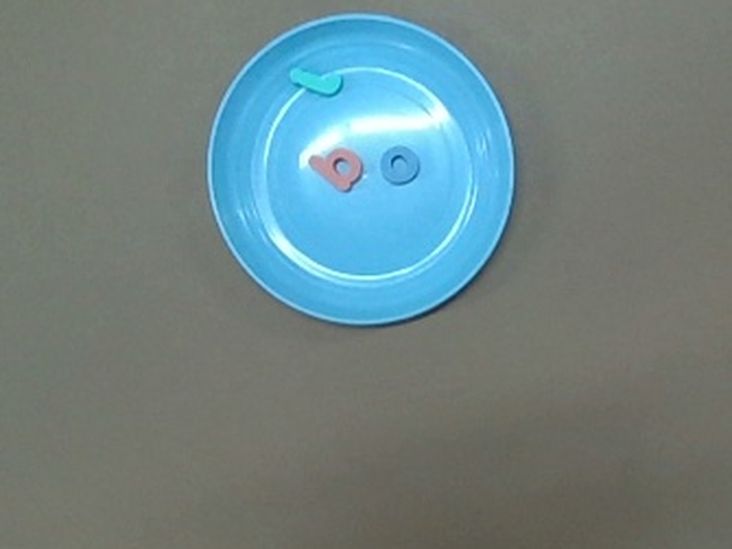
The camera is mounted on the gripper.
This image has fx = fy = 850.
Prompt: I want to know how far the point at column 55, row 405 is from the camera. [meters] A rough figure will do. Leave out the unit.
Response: 0.61

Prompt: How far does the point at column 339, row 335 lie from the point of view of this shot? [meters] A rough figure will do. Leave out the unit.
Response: 0.59

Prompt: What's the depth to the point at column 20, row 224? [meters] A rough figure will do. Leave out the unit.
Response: 0.60

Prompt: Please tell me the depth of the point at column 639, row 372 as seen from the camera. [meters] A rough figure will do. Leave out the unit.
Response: 0.57

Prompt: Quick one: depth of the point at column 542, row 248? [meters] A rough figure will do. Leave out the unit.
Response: 0.57

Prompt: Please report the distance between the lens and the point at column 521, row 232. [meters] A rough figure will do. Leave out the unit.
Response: 0.57

